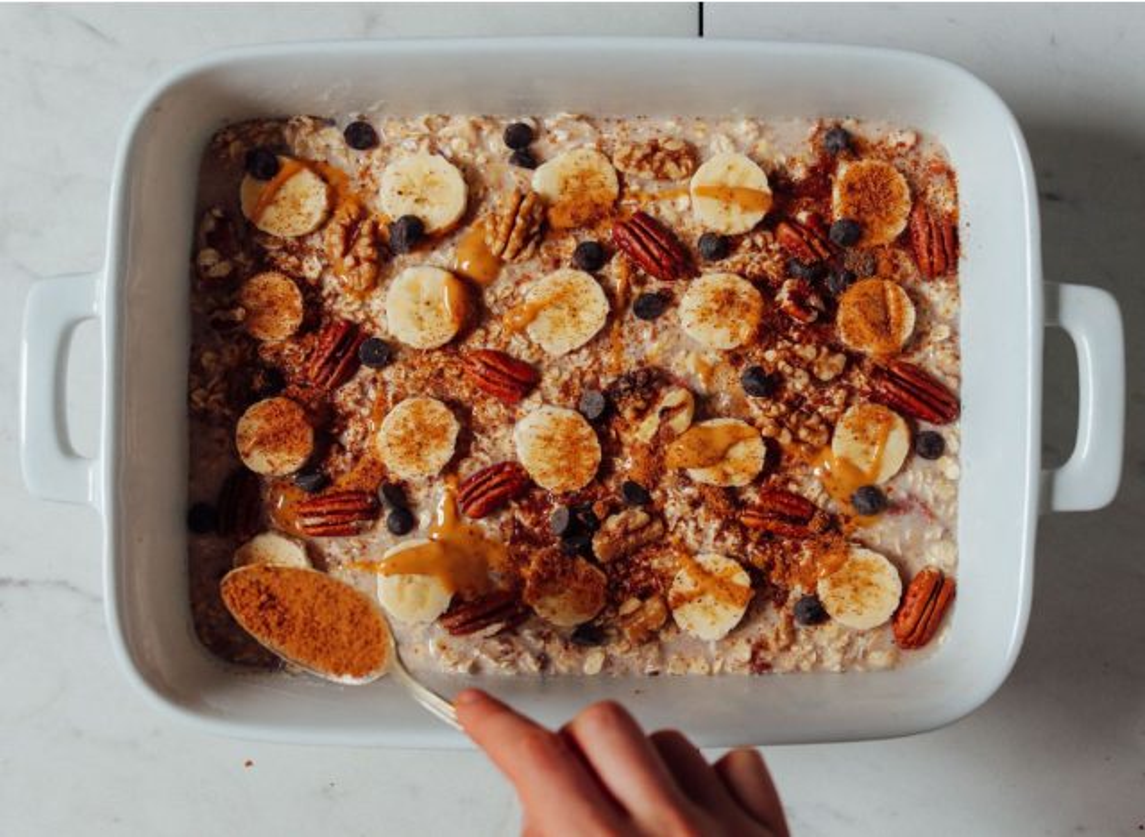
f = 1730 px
If you measured straight from pixel (50, 161) to the white ceramic baking dish at (568, 84) with a ruler, what would you get in cm? 19.2
If you measured straight from the metal spoon at (365, 678) to the pecan half at (485, 614) with a ruler, what would you get in cm? 4.7
If you measured straight from the banana slice at (560, 312) to the baked oatmeal at (585, 387) with a ruler, what would you get in cm? 2.8
If you measured straight from pixel (331, 406) to pixel (634, 338) with a ruler, what would you get in cm? 11.0
Along the viewing direction, how far away is the baked oatmeal in cm? 61.4
How far back from the lens is the metal spoon in cm? 59.9
the depth at the banana slice at (560, 312) in cm? 60.9
